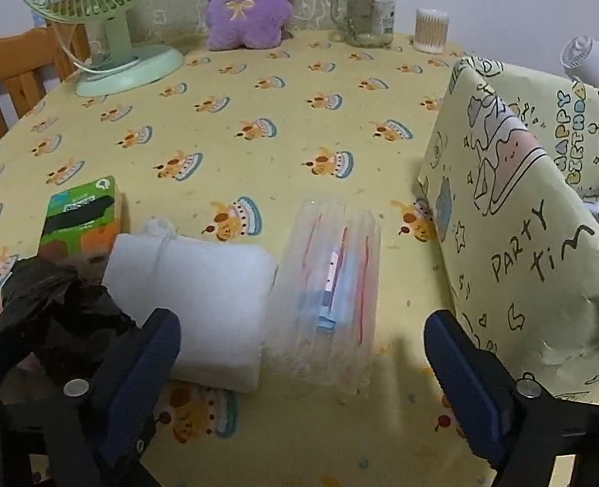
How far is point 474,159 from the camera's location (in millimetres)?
134

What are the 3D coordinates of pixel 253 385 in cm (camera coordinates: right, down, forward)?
(-1.9, 5.8, 13.8)

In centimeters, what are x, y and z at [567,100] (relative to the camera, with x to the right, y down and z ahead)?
(16.1, -8.2, 15.6)

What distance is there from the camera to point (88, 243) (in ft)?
0.57

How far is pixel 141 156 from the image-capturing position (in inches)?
10.92

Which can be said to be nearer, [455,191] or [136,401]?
[136,401]

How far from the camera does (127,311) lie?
0.15 m

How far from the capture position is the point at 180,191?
0.790 ft

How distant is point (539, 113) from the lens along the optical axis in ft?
0.54

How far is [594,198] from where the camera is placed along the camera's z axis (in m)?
0.20

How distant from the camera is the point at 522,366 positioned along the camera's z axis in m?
0.09

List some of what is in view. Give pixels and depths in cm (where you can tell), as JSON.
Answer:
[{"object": "clear zip bag", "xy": [331, 295]}, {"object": "folded white cloth", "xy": [194, 304], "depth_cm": 15.0}]

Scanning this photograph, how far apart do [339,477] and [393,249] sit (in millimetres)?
126

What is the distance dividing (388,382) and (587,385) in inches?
3.34

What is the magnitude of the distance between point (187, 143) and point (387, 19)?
39.0 centimetres

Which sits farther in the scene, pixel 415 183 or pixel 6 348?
pixel 415 183

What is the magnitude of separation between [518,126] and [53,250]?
0.755 ft

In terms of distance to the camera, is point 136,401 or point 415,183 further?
point 415,183
